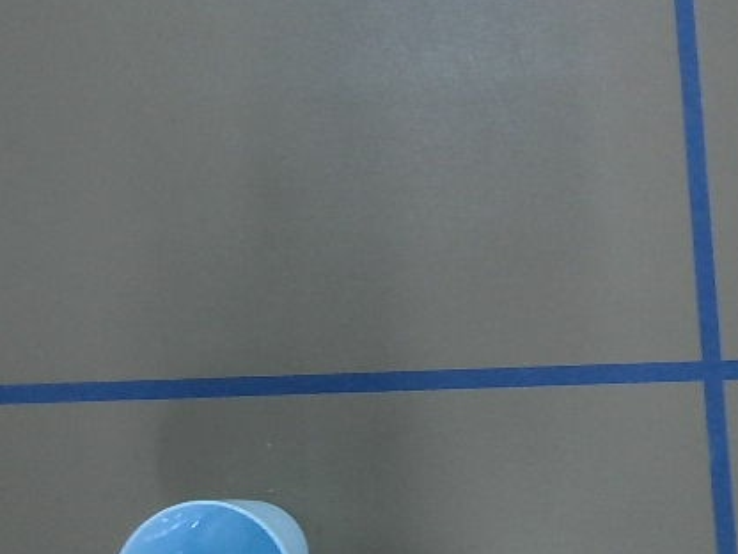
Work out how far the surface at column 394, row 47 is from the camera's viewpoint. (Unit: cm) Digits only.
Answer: 44.4
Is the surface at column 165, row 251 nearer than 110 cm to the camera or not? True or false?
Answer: True
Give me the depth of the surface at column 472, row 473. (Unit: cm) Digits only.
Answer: 40.9
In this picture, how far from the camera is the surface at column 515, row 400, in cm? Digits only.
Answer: 41.2
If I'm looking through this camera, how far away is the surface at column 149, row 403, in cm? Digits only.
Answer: 43.1
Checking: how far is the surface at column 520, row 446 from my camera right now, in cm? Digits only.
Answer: 40.8
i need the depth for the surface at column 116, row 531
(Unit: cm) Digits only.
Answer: 42.4
